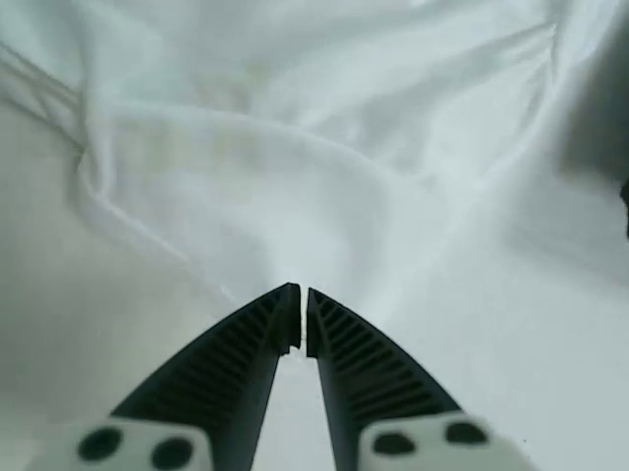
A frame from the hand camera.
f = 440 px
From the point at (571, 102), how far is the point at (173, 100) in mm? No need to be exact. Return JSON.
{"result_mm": 156}
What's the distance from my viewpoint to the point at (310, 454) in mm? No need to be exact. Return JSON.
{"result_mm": 206}
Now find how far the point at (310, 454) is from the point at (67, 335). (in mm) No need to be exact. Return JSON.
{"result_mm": 120}
